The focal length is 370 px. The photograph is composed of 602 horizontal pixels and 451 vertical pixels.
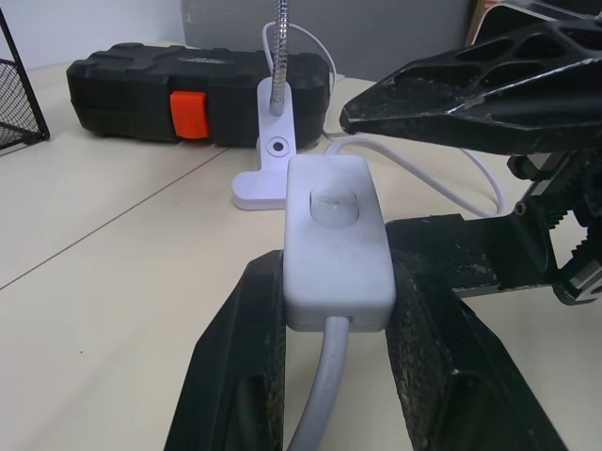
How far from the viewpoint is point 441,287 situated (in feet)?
0.243

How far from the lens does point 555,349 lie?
7.29 inches

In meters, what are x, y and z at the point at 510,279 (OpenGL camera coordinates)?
(0.069, -0.018, -0.122)

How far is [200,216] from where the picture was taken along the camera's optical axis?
10.67 inches

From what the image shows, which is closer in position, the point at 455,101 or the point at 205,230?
the point at 455,101

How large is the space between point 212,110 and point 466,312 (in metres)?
0.311

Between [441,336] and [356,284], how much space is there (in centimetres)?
2.2

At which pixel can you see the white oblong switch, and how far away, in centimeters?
[336,235], 9.2 centimeters

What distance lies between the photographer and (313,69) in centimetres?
35.9

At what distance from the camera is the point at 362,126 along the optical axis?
74mm

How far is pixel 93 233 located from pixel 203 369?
0.225 meters

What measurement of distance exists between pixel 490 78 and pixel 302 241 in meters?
0.053

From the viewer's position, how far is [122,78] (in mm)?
328

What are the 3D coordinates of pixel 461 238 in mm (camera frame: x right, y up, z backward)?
(57, -4, -133)

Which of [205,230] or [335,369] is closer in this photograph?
[335,369]

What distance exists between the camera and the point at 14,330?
187mm

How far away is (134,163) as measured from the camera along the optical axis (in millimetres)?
329

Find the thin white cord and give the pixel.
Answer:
(320, 414)

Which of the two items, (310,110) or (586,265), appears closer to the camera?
(586,265)
